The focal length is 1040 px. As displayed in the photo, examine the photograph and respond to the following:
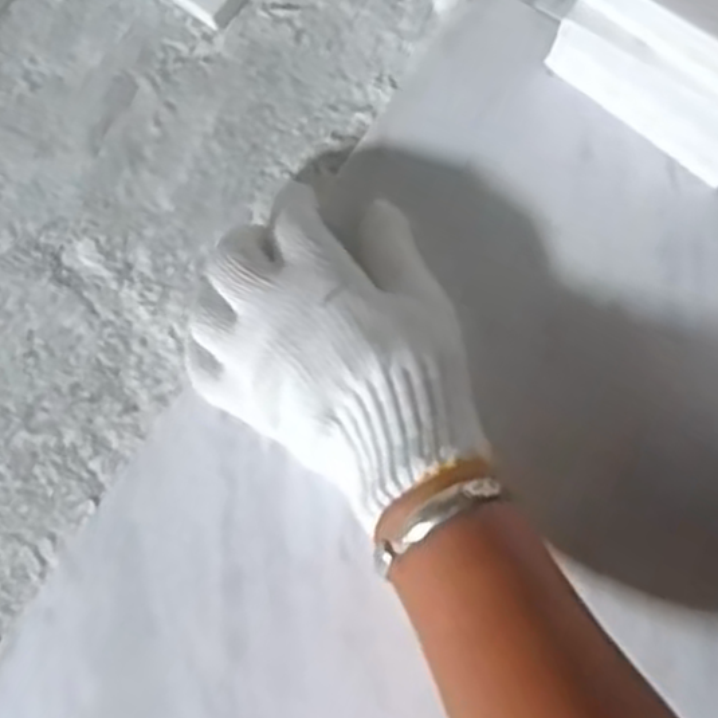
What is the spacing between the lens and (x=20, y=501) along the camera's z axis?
493mm

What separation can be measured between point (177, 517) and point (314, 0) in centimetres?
25.9

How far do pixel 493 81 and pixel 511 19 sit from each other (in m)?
0.035

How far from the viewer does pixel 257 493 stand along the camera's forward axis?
1.568 ft

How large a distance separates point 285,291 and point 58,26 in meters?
0.206

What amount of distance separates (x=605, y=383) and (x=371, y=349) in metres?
0.117

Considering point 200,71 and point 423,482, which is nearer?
point 423,482

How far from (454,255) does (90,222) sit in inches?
7.06

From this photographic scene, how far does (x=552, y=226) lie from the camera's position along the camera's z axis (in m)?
0.481

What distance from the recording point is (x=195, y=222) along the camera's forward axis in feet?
1.642

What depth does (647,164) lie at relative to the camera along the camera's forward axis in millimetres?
485

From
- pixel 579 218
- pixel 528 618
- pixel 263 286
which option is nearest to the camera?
pixel 528 618

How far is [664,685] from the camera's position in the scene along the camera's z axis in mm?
467

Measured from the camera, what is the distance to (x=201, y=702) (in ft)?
1.535

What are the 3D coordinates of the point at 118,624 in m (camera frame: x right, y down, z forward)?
(-0.104, 0.112, 0.475)

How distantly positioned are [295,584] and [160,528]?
0.215 ft

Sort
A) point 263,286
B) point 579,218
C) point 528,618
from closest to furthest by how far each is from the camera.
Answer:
1. point 528,618
2. point 263,286
3. point 579,218

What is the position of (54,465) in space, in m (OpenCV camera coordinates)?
(-0.140, 0.047, 0.494)

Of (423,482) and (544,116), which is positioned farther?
(544,116)

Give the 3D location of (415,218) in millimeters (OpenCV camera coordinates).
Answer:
(26, -66, 474)

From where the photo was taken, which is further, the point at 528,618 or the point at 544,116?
the point at 544,116

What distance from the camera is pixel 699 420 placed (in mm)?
465

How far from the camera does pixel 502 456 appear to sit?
0.467m
